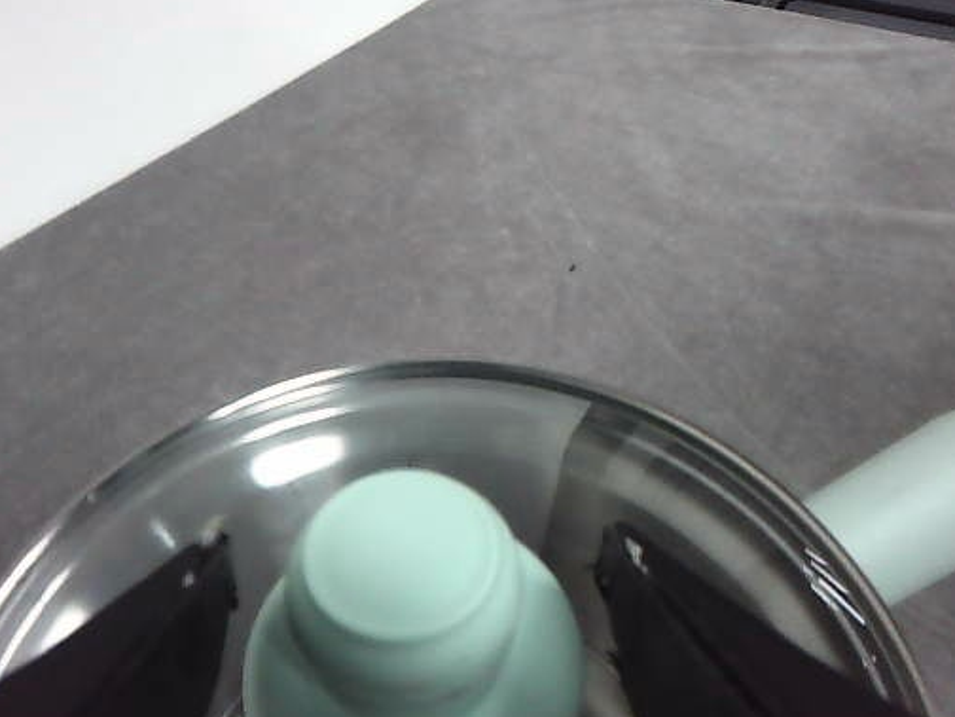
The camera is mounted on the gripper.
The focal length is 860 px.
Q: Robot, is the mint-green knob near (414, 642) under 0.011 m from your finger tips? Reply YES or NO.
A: NO.
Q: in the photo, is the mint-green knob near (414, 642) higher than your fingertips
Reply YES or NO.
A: NO.
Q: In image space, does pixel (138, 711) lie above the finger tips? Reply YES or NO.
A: NO.
